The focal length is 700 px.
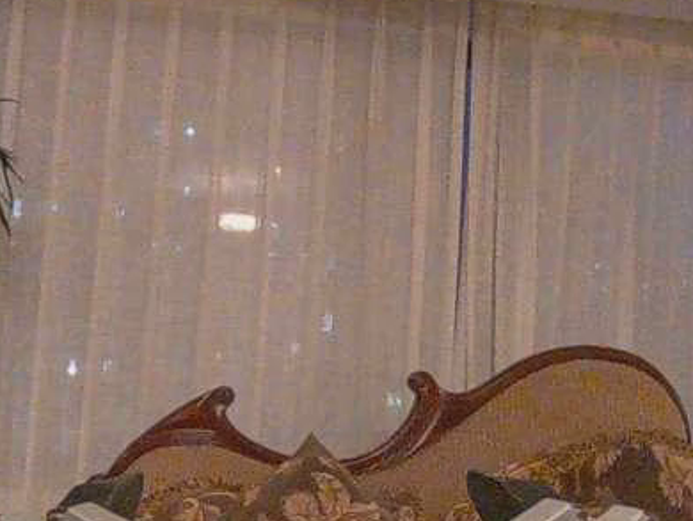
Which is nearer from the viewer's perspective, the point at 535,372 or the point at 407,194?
the point at 535,372

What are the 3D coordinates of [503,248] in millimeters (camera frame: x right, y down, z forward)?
(596, -42, 2788)

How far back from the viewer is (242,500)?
1576 mm

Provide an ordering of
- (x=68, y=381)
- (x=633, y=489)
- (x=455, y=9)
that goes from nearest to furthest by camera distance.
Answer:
(x=633, y=489)
(x=68, y=381)
(x=455, y=9)

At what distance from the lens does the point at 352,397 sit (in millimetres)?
2578

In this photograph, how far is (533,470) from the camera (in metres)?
1.794

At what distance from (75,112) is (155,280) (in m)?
0.673

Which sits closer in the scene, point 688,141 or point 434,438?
point 434,438

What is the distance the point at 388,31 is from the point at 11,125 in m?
1.442

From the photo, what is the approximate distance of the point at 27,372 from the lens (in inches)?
92.97

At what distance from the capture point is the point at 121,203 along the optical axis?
2.494 m

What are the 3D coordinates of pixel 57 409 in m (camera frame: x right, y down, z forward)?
(-1.026, 0.529, 2.366)

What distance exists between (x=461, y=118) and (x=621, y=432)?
4.550ft

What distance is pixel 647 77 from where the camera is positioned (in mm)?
3000

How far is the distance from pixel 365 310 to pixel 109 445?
1051 mm

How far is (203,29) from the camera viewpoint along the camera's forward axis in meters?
2.633

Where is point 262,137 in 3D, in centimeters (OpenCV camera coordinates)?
(-31.6, -44.9, 261.9)

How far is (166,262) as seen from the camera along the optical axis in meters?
2.498

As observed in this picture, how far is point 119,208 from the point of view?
249.0 centimetres

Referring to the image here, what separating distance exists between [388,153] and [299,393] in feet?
3.134

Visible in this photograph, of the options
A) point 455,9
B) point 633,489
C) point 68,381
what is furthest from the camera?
point 455,9

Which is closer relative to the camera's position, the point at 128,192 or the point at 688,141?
the point at 128,192

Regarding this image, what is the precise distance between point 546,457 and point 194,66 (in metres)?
1.803
